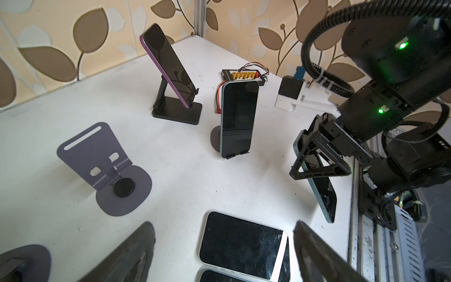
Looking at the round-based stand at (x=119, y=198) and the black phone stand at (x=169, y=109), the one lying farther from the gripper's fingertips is the black phone stand.
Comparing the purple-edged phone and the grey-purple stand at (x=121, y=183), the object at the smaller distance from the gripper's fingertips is the grey-purple stand.
